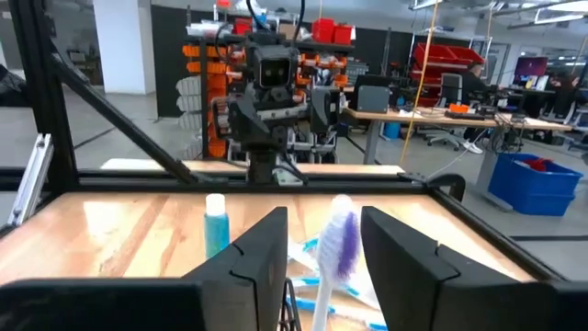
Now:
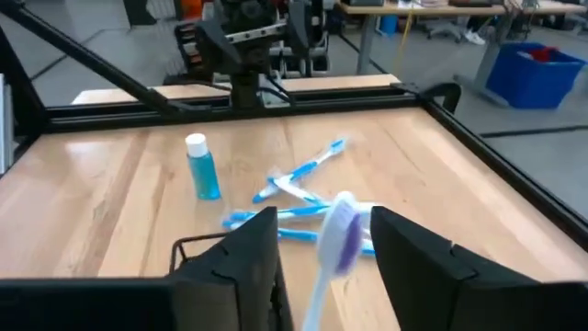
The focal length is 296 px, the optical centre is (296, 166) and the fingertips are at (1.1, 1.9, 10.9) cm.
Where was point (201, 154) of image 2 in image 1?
[219, 214]
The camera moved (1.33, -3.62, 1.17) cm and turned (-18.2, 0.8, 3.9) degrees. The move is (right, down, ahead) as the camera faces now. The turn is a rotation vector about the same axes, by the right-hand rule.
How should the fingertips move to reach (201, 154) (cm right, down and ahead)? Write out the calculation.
Match in image 1: (219, 214)
Lens distortion: small
Without the rotation = (219, 214) rotated by (18.2, -0.8, -3.9) degrees = (215, 125)
Disparity in y = 125 − 154 = -29 px
Pixels from centre = 125 − 166 = -41 px
Depth = (focal length × move down − pixels from centre × move ahead) / disparity = (296 × (-3.62) − (-41) × 1.17) / (-29) = (-1071.52 − (-47.97)) / (-29) = -1023.55 / (-29) = 35.3 cm
Right of the camera = (x − centre x) × depth / focal length = (201 − 296) × 35.3 / 296 = -11.3 cm
Down from the camera = (y − centre y) × depth / focal length = (154 − 166) × 35.3 / 296 = -1.4 cm
From the fingertips = (right, down, depth) − fingertips = (-11.3, -1.4, 35.3) − (1.1, 1.9, 10.9) = (-12.4, -3.3, 24.4) cm
Between the fingers? no
